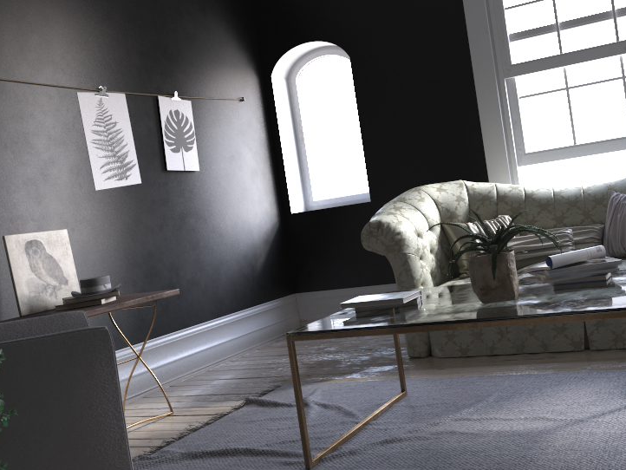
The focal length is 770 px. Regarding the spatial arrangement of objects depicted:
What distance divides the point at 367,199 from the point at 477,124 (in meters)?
1.36

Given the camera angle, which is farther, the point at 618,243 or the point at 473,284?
the point at 618,243

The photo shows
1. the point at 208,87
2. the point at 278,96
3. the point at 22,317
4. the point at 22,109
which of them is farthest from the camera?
the point at 278,96

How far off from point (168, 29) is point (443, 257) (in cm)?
281

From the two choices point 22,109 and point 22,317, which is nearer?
point 22,317

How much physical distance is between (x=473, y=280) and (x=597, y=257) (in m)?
0.61

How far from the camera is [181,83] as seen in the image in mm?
6177

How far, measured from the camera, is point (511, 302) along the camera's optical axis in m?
3.00

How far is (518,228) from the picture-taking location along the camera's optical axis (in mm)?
3117

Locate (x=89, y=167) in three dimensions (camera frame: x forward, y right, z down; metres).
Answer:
(5.19, -1.48, -0.45)

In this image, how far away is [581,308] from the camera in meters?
2.61

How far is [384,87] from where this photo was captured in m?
6.72

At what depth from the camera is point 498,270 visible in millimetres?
3031

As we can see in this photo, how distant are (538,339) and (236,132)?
3359mm

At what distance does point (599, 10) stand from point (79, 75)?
3844 millimetres

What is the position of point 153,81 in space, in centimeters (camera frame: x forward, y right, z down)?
(587, -121, -116)

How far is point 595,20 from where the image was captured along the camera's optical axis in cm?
577

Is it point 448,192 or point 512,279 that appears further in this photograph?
point 448,192

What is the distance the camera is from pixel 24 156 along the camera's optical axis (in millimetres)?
4737

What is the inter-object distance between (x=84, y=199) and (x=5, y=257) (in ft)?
2.42

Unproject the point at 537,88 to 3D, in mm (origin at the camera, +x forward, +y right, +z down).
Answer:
(6072, 1808, -1182)

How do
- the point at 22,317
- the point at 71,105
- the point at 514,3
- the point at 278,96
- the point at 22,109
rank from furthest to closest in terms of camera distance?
the point at 278,96, the point at 514,3, the point at 71,105, the point at 22,109, the point at 22,317

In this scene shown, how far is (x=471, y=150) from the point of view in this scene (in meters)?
6.41
